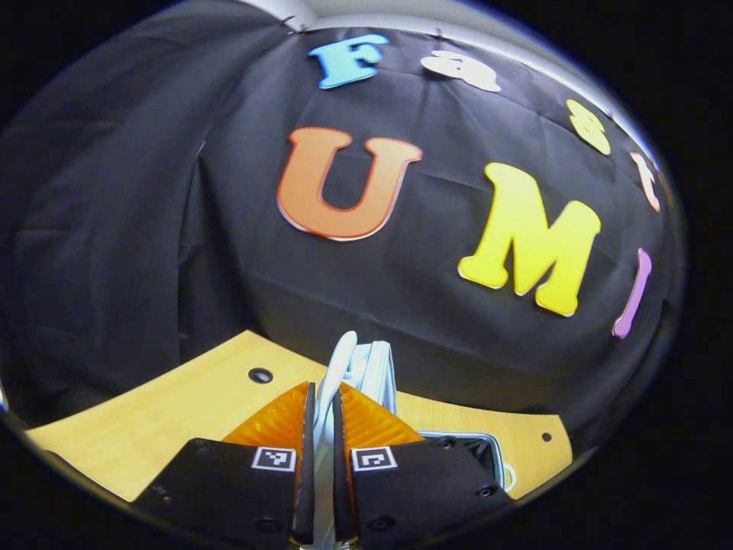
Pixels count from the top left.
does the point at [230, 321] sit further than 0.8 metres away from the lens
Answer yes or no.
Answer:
No
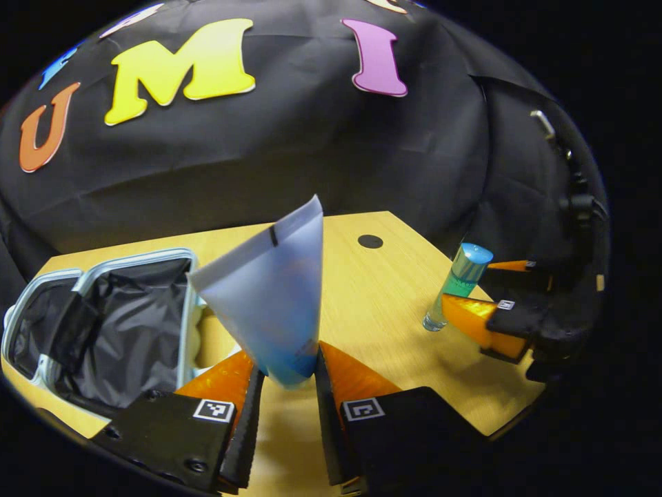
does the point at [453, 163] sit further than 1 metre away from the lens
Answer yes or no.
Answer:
No
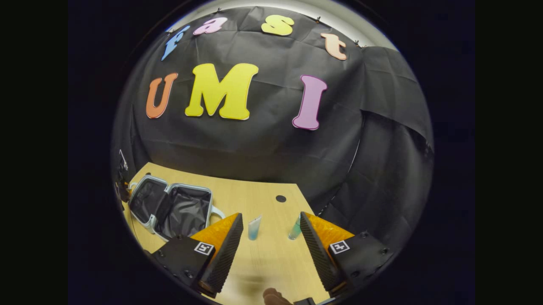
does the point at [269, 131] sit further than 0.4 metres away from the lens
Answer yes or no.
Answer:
Yes
